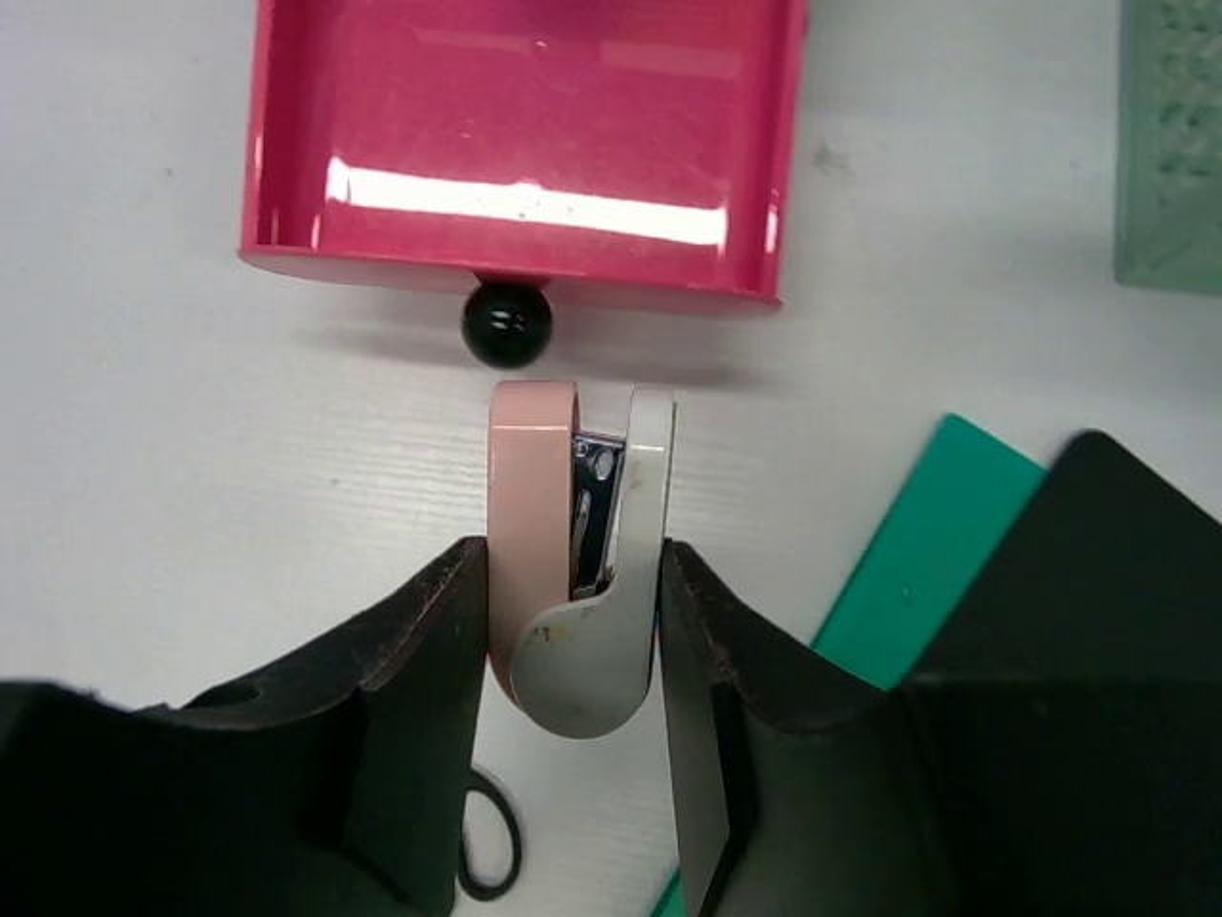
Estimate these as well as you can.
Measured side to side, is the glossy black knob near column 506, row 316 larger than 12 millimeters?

yes

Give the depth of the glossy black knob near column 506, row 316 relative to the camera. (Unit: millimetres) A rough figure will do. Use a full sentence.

In camera coordinates, the glossy black knob near column 506, row 316 has a depth of 240 millimeters.

